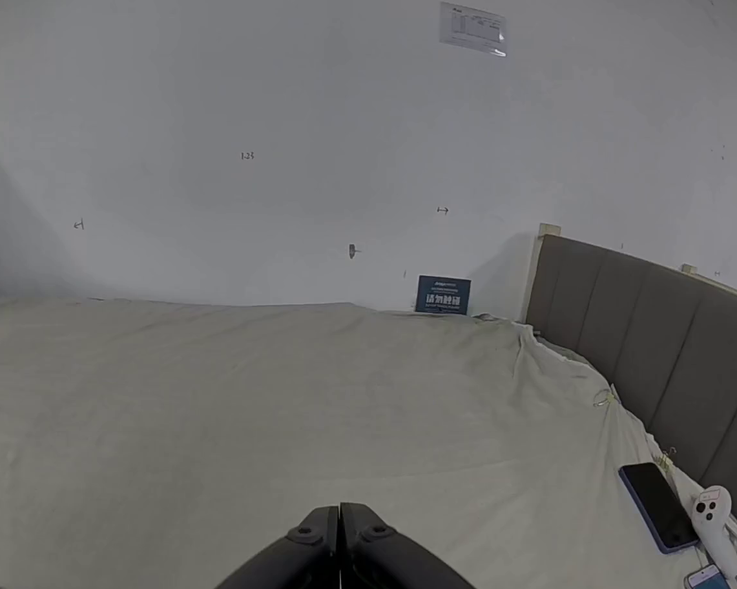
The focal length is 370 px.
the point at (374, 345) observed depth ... 83 centimetres.
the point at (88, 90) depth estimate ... 92 centimetres.
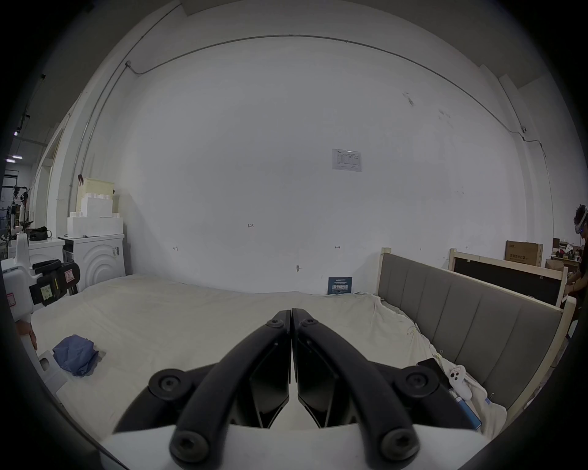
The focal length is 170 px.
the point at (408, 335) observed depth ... 55 centimetres.
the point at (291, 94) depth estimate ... 112 centimetres.
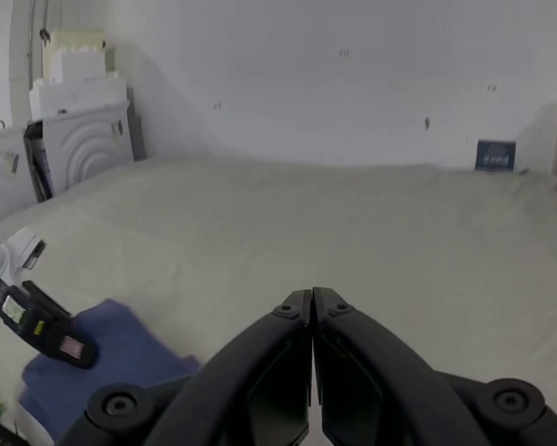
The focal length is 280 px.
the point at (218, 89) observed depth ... 122 centimetres.
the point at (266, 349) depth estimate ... 7 centimetres.
